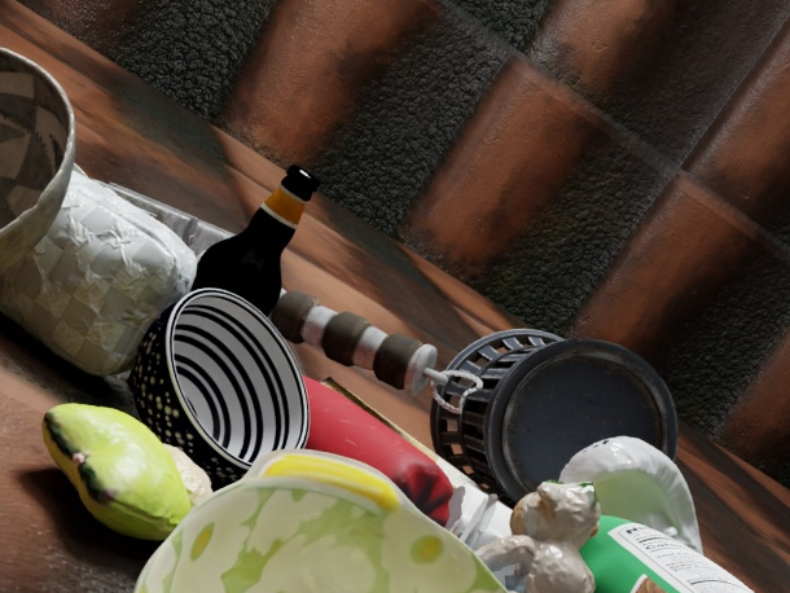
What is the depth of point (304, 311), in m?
0.86
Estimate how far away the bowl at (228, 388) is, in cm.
73.2
